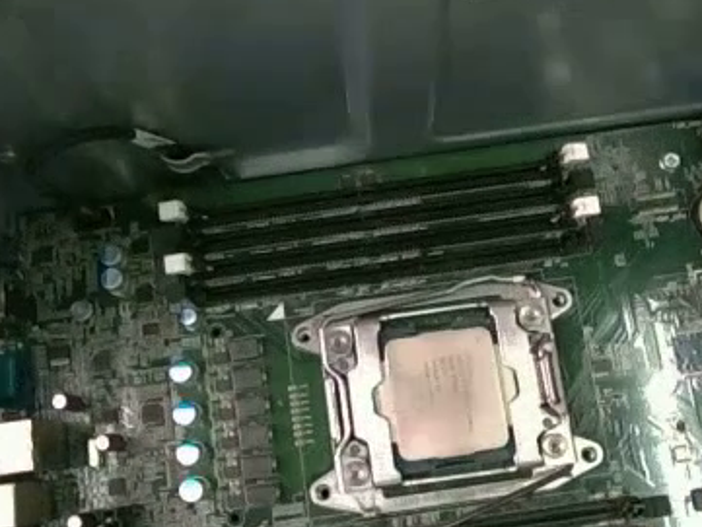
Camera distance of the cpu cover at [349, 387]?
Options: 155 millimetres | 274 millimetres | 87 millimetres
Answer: 274 millimetres
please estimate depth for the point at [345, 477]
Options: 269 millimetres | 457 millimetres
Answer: 269 millimetres
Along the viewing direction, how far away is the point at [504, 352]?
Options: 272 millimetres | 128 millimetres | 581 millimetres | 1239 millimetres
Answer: 272 millimetres
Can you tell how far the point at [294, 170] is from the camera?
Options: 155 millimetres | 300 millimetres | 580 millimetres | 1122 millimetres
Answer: 300 millimetres
